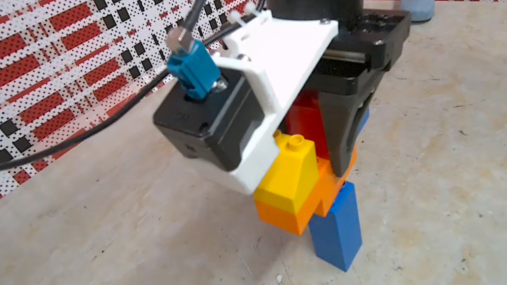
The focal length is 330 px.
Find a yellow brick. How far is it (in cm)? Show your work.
Position in the image: (289, 181)
Endpoints: (278, 208), (303, 137)
Span in pixels = sqrt((303 - 278)^2 + (208 - 137)^2) = 75 px
Actual span ≈ 4.2 cm
Depth = focal length * actual span / span in pixels = 330 * 4.2 / 75 = 18.5 cm
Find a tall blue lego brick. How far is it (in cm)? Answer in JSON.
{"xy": [334, 231], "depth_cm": 26.2}
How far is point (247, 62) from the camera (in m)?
0.13
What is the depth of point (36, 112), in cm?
55.6
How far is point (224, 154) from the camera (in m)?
0.12
